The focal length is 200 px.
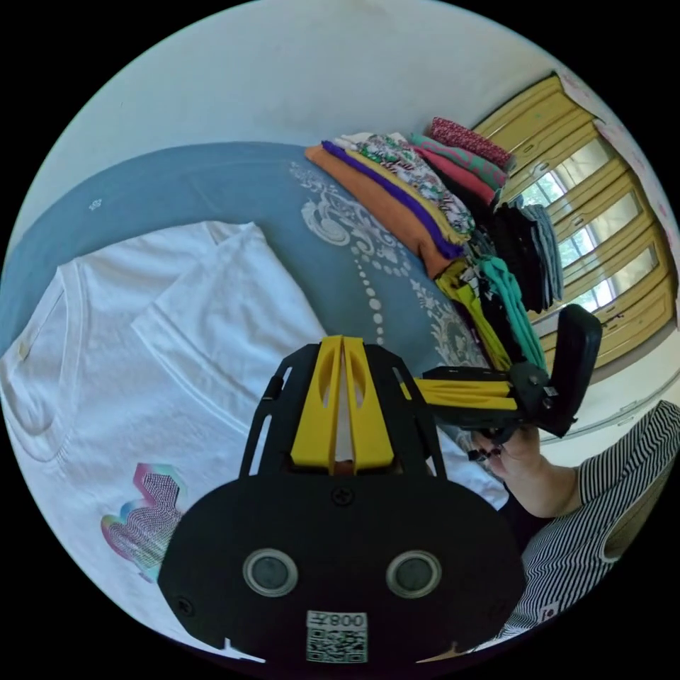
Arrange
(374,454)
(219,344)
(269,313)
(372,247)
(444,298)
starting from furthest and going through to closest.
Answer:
(444,298) → (372,247) → (269,313) → (219,344) → (374,454)

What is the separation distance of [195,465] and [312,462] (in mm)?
102

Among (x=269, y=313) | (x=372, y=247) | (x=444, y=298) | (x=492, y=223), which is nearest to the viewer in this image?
(x=269, y=313)

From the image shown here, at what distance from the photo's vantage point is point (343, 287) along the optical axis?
230 mm

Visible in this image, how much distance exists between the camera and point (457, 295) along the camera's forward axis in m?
0.351

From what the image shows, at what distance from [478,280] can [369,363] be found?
0.417 meters

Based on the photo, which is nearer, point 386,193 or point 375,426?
point 375,426

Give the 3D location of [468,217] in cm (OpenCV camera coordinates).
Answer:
(22.0, -22.5, 26.2)

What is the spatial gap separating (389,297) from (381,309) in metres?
0.032

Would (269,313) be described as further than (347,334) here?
No

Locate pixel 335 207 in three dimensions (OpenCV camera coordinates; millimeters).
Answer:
(-12, -234, 288)

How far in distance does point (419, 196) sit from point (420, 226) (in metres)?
0.056

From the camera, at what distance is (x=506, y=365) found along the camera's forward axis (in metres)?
0.355

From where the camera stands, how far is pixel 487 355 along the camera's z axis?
1.241ft

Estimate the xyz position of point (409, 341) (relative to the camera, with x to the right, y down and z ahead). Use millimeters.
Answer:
(89, -6, 258)

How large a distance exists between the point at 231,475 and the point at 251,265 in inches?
6.67

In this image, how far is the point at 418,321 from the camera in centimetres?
28.6

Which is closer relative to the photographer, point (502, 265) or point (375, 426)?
point (375, 426)

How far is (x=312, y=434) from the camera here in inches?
2.70

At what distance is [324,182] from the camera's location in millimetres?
304

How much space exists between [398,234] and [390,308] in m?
0.185

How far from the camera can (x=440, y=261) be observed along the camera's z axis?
0.320 metres

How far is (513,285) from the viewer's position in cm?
30.3
